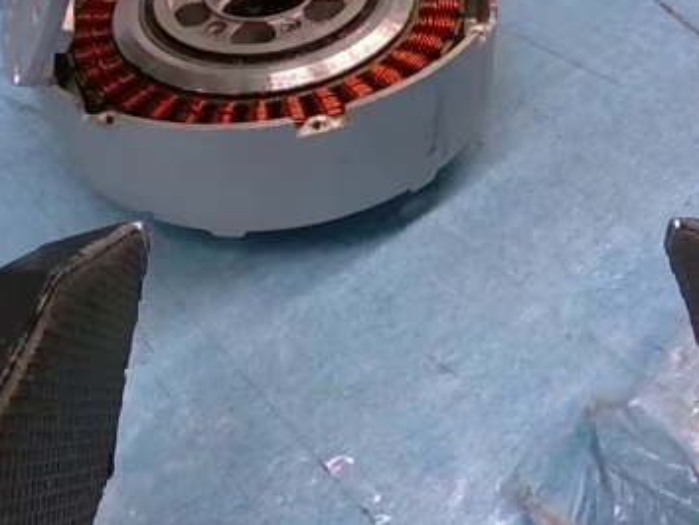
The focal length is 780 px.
does the motor housing at (275, 64) exceed 20 cm in distance from the camera
[A] No [B] Yes
[A]
Between the surface at (230, 16) and the surface at (441, 496), which is further from where the shot was taken?
[A] the surface at (230, 16) [B] the surface at (441, 496)
[A]
Between the surface at (384, 111) and the motor housing at (275, 64), how far is it?
[A] 2.5 cm [B] 4.8 cm
[A]
Depth reading at the surface at (384, 111)?
[A] 6.6 cm [B] 12.6 cm [C] 3.4 cm
[B]
Give me the direct distance from the surface at (245, 123) to the surface at (382, 222).
[A] 4.8 cm [B] 6.9 cm [C] 3.3 cm [D] 9.9 cm
[C]
Is the distance from the camera to the surface at (273, 393) greater than the distance to the surface at (382, 222)?
[A] Yes [B] No
[B]
what depth is the surface at (226, 518) at
[A] 11.6 cm [B] 7.8 cm
[A]
